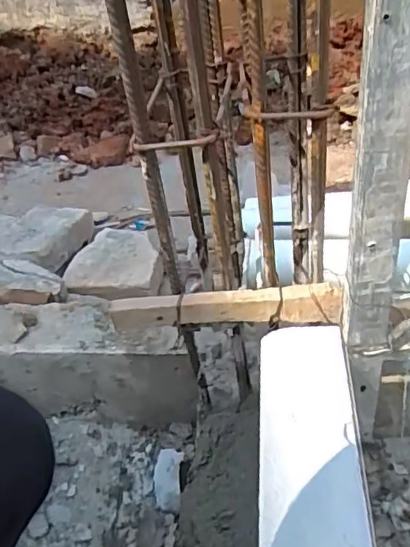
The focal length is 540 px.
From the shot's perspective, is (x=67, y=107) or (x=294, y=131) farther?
(x=67, y=107)

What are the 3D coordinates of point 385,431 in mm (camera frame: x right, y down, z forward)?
(256, 221, 776)

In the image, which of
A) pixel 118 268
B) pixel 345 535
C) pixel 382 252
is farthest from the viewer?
pixel 118 268

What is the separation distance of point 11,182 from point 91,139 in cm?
33.8

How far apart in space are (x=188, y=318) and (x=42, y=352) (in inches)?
13.46

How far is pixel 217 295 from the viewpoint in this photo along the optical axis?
51.2 centimetres

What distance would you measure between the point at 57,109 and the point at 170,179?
0.625m

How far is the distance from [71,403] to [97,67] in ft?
5.581

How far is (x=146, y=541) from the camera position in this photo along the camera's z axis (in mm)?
722

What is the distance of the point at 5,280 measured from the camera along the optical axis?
3.541 ft

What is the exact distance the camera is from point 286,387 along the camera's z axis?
468 millimetres

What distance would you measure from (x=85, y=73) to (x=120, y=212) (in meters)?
0.867

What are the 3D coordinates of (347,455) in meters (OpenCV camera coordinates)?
(0.107, 0.135, 0.415)

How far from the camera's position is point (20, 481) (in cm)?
40.5

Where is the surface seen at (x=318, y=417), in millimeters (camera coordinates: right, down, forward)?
(92, 114, 443)

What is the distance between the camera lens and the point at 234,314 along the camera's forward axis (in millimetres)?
515

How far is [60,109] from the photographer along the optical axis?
2.037 metres

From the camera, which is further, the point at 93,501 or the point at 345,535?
the point at 93,501

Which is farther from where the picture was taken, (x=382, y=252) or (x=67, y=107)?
(x=67, y=107)

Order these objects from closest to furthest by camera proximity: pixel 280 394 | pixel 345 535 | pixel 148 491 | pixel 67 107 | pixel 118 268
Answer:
pixel 345 535 → pixel 280 394 → pixel 148 491 → pixel 118 268 → pixel 67 107

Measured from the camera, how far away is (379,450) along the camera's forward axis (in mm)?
773

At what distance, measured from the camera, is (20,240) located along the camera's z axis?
1.224 meters

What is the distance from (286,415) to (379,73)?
0.274 meters
